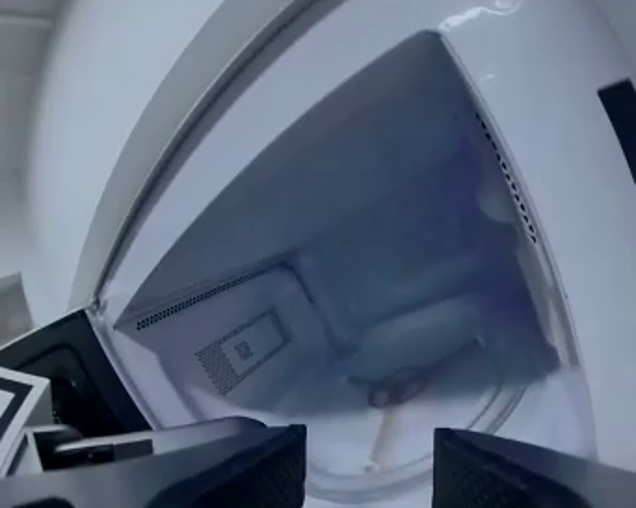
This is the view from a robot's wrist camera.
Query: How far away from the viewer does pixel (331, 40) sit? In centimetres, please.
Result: 7.2 cm.
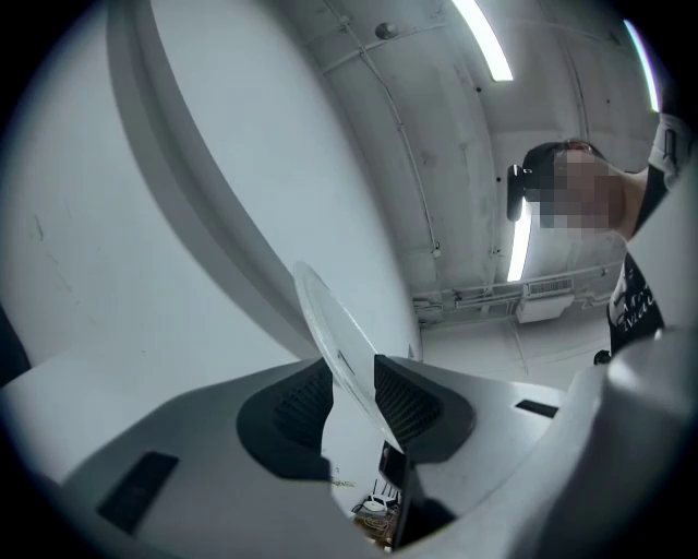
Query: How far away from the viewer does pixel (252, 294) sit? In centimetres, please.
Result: 57.2 cm.
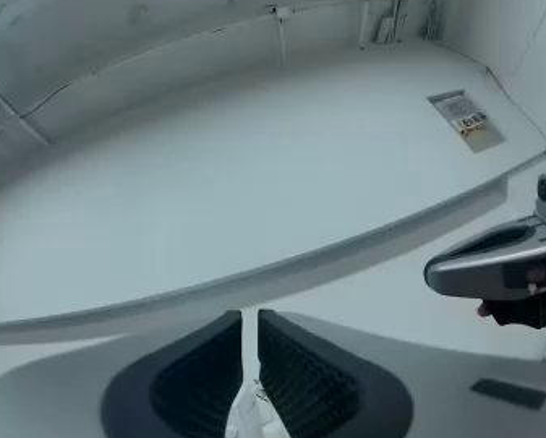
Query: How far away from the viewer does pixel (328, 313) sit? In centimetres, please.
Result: 121.6 cm.
